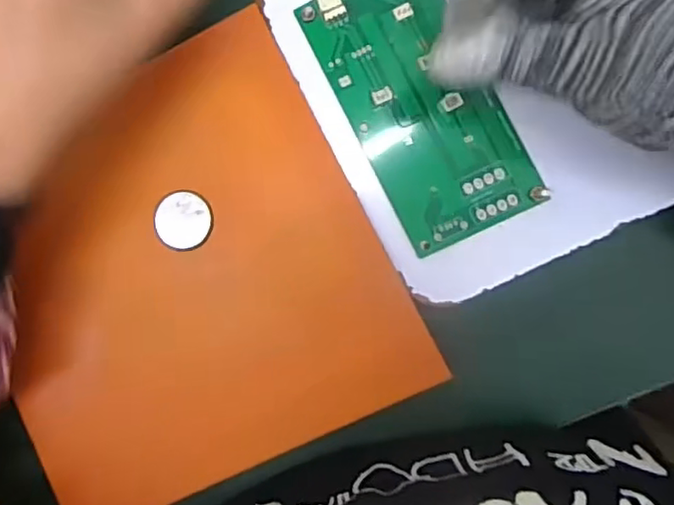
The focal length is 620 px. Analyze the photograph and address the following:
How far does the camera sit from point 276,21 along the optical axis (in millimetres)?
298

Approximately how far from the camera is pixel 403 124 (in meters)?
0.30

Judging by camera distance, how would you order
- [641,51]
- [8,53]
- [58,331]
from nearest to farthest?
[8,53], [641,51], [58,331]

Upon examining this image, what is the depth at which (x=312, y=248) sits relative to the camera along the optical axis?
309 mm

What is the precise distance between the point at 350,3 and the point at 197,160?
0.11m

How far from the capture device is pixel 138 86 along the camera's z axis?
0.937 ft

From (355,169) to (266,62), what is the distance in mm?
69

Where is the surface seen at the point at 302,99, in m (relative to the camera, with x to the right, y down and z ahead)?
(-0.018, -0.076, 0.302)

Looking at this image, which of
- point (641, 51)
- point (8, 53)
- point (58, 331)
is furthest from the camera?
point (58, 331)

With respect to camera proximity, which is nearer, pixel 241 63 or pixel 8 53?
pixel 8 53

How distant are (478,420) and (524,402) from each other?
0.084 ft

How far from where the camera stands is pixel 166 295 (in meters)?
0.30

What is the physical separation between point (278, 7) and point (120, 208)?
12.6cm

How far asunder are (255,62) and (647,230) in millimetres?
226

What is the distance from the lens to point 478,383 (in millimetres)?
339

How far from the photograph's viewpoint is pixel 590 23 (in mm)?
230

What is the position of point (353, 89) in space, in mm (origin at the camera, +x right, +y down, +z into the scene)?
(7, -80, 302)

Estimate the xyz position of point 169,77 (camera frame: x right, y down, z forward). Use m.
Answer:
(-0.083, -0.087, 0.291)

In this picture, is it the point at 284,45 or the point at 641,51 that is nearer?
the point at 641,51

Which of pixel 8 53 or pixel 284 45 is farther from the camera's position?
pixel 284 45

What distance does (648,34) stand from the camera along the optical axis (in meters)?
0.22

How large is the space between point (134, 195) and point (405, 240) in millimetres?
133

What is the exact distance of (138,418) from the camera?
11.93 inches
